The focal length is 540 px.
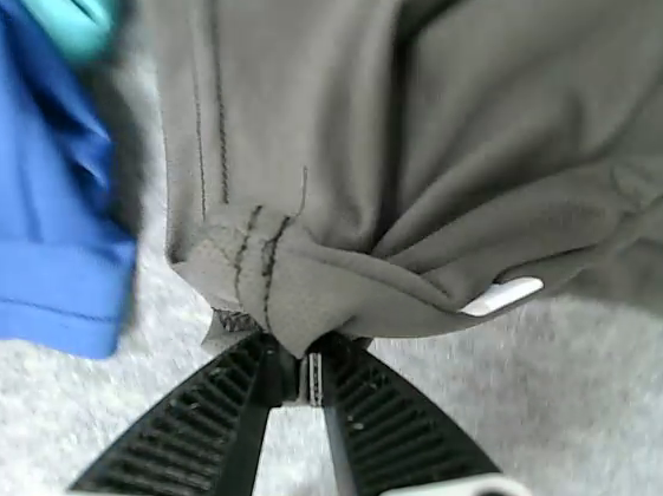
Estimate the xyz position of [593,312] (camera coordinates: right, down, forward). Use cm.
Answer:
(10.7, 2.6, 22.2)

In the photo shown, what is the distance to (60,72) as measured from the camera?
15.6cm

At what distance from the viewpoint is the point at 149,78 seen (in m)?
0.17

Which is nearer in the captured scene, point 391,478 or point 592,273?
point 391,478

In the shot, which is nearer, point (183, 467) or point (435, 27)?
point (183, 467)

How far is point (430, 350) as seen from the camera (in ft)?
0.75

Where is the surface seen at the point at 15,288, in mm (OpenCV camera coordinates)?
(-109, 14, 184)

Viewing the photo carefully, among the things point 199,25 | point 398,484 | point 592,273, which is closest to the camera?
point 398,484

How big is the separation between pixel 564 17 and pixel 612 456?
0.21 metres

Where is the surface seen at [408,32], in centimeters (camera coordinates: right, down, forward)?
(2.2, -6.3, 15.9)

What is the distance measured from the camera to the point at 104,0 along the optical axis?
0.508 ft

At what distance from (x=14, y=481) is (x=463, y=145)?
10.09 inches

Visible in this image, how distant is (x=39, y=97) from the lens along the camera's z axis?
158 millimetres

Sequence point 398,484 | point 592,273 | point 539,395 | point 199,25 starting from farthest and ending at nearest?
point 539,395, point 592,273, point 199,25, point 398,484

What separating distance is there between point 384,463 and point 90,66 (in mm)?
153

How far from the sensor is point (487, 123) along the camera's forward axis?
0.545 ft

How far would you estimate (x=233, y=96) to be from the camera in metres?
0.16

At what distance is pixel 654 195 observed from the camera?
0.568 feet

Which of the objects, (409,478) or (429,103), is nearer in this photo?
(409,478)

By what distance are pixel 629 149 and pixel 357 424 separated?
5.35 inches

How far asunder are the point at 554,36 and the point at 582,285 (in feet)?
0.31

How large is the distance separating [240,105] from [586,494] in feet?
0.84

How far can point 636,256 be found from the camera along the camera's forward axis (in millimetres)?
194
